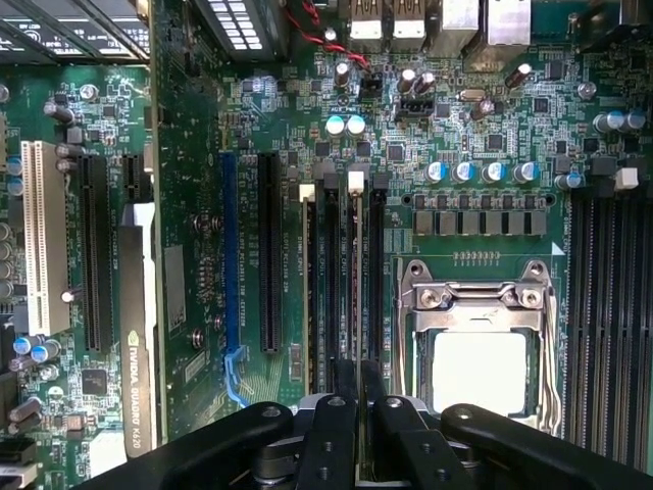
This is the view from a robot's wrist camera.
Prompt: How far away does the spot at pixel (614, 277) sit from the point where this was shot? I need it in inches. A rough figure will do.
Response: Its depth is about 7 in.

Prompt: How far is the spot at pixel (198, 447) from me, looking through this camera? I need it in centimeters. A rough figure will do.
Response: 9 cm, roughly.

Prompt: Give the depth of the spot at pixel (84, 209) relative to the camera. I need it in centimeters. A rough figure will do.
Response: It's roughly 18 cm from the lens.

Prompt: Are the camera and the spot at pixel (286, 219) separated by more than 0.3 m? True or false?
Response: False.

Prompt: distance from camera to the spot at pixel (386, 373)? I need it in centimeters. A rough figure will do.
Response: About 19 cm.

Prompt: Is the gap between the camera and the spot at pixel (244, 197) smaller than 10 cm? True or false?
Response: False.

